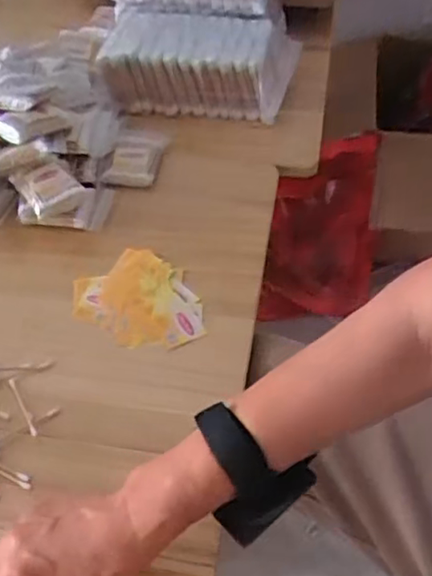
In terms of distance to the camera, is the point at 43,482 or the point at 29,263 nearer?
the point at 43,482

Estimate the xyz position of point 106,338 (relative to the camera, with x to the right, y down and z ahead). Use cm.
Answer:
(-10.3, 4.8, 55.4)

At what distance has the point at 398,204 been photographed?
1098mm

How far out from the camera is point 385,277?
3.924 ft

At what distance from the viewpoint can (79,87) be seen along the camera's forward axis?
29.02 inches

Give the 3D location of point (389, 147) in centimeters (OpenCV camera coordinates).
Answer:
(28.8, -22.8, 107.9)

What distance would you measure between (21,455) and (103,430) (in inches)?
2.78

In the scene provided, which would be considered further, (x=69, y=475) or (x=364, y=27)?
(x=364, y=27)

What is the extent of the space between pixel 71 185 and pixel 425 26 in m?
0.955

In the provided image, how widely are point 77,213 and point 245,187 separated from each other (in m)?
0.191

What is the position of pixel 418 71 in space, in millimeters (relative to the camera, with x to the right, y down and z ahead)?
(360, -376, 1175)

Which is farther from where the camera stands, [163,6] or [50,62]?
[163,6]

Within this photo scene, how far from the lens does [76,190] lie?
62.8 cm

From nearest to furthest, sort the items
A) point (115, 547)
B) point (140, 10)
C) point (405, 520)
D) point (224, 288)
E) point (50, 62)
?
1. point (115, 547)
2. point (405, 520)
3. point (224, 288)
4. point (50, 62)
5. point (140, 10)

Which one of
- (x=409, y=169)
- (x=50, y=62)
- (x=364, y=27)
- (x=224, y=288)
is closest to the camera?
(x=224, y=288)

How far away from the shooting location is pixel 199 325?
56.4cm

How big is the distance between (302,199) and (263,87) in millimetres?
427

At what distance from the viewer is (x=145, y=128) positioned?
2.506 ft

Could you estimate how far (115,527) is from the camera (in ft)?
1.124

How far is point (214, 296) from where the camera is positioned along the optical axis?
1.936ft

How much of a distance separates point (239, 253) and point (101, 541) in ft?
1.163

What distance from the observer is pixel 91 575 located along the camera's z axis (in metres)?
0.335

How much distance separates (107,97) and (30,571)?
0.577 m
